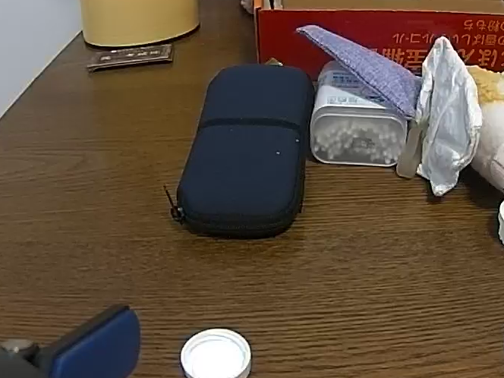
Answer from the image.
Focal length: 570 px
What's the actual width across the navy fabric pouch at [241, 180]? Answer: Side to side, the width of the navy fabric pouch at [241, 180] is about 6.8 centimeters.
depth from camera for the small white cap at [216, 358] Answer: In this image, the depth of the small white cap at [216, 358] is roughly 22.8 centimeters.
Guess how far the navy fabric pouch at [241, 180] is from the lens. Answer: The depth of the navy fabric pouch at [241, 180] is 31.4 centimeters.
